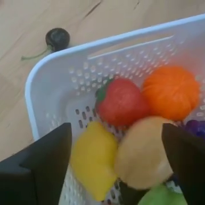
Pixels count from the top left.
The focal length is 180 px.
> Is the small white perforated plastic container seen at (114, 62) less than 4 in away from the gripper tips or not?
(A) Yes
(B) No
(A)
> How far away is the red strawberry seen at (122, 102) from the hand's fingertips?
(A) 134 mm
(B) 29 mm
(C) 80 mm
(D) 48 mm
(D)
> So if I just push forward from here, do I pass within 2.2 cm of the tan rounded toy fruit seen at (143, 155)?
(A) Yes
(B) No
(B)
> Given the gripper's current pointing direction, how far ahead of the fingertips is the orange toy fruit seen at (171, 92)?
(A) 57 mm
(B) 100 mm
(A)
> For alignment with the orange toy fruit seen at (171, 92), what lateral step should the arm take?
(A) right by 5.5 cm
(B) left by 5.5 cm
(A)
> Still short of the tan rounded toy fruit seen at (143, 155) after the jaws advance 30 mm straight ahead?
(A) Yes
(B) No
(B)
